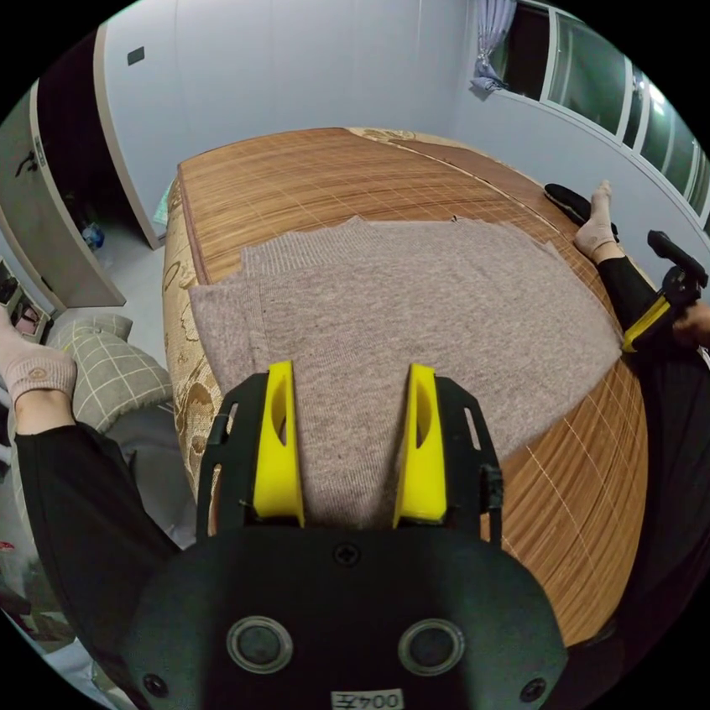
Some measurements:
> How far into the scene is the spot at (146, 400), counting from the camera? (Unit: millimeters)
247
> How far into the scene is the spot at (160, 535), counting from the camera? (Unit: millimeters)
124
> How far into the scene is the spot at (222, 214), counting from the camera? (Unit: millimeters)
349
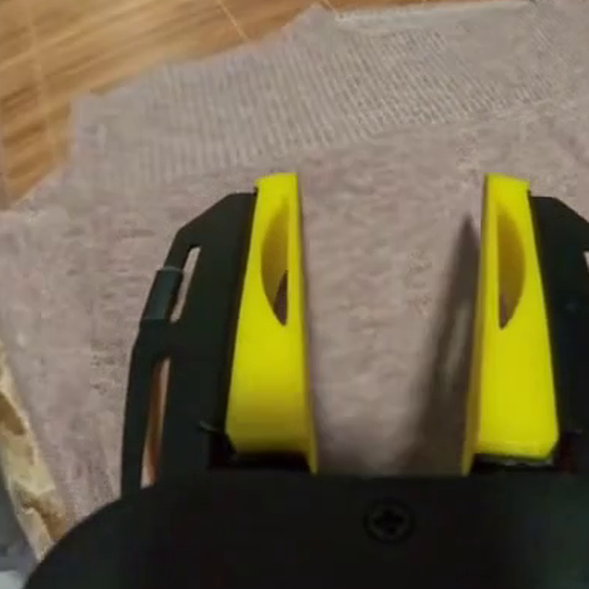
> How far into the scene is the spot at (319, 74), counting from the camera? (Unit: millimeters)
239
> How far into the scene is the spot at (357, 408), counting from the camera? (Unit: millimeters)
183
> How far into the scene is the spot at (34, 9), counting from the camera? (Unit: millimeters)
284
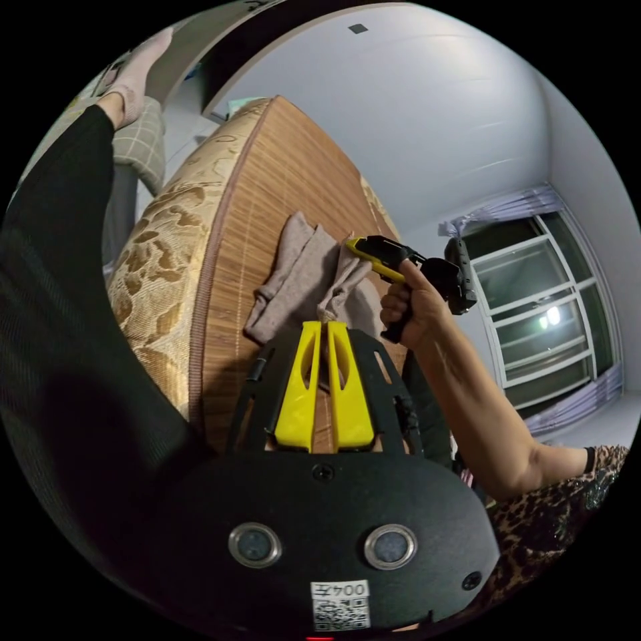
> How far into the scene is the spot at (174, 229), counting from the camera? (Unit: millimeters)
164
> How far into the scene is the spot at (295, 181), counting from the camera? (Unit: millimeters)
394
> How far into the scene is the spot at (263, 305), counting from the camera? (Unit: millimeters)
232
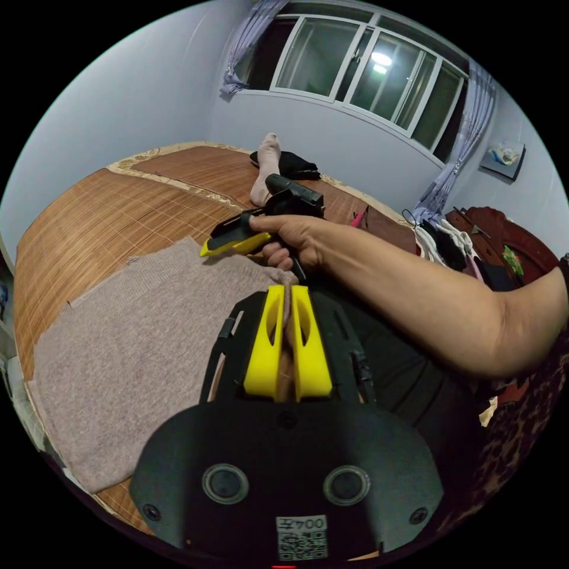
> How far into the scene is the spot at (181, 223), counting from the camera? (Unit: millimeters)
398
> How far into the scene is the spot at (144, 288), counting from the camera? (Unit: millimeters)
260
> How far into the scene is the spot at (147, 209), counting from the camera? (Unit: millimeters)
398
